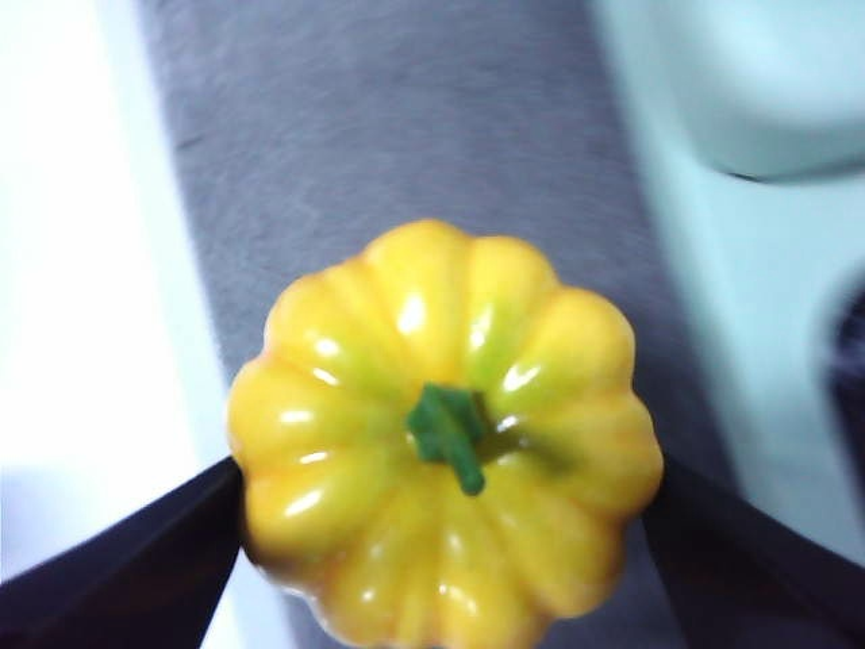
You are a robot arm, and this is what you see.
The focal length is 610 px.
gap fingertips the pumpkin seen at 446,433: 4.3 cm.
